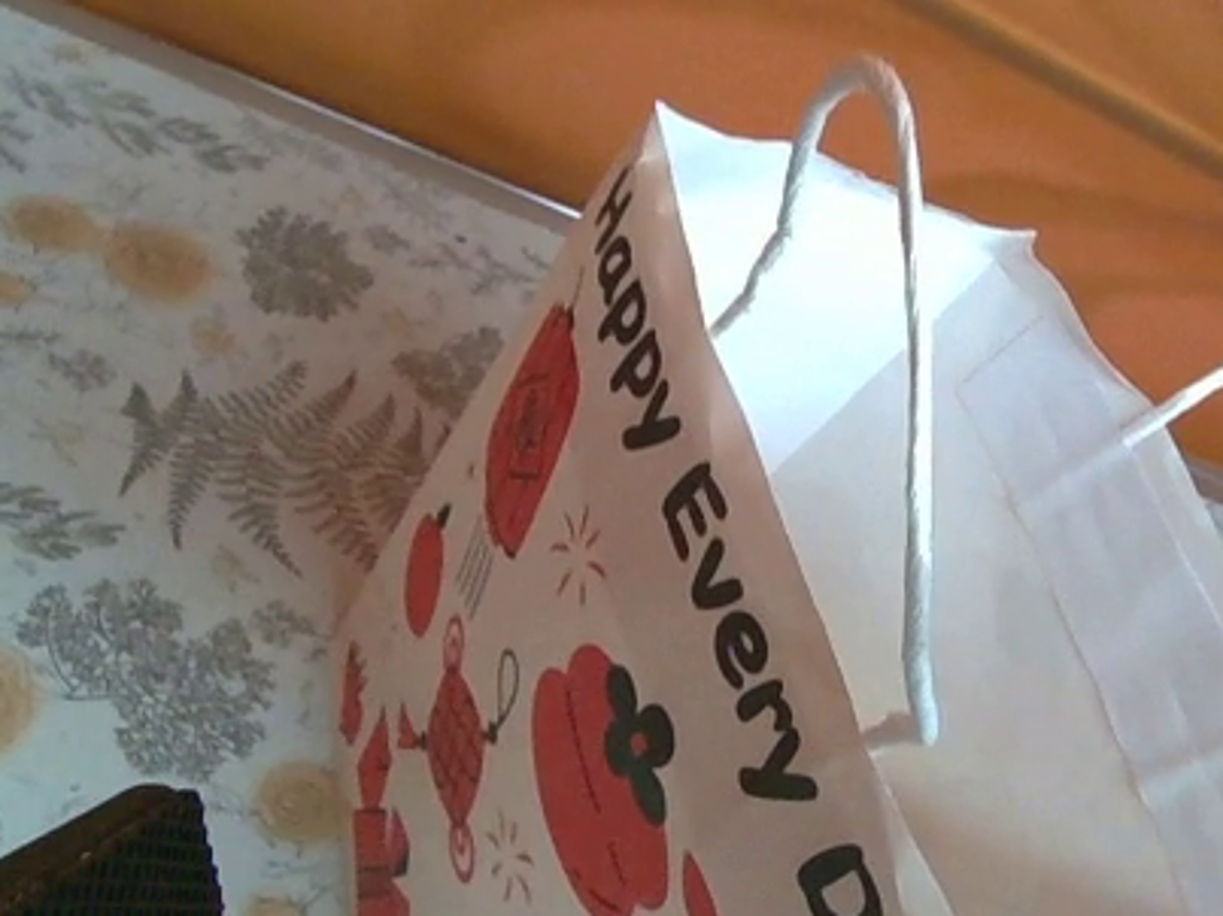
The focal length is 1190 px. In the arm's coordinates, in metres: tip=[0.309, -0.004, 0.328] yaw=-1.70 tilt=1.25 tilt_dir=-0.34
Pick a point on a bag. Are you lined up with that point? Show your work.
Bag: at (796, 829)
Going straight down, the gripper lands: below the image
Gap right in the image: about 0.053 m
Gap up in the image: about 0.041 m
Image right, in the arm's axes = (cos(yaw), sin(yaw)) = (cos(-1.70), sin(-1.70)) = (-0.129, -0.992)
Image up, in the arm's axes = (-sin(yaw), cos(yaw)) = (0.992, -0.129)
Move = gap right * image right + gap up * image up = 0.053 * (-0.129, -0.992) + 0.041 * (0.992, -0.129) = (0.034, -0.058) m
Target = tip + move = (0.309, -0.004) + (0.034, -0.058) = (0.343, -0.062) m
Length of the move = sqrt(0.034^2 + (-0.058)^2) = 0.067 m
Lined up (within 0.02 m)? 0.067 >= 0.02, so no
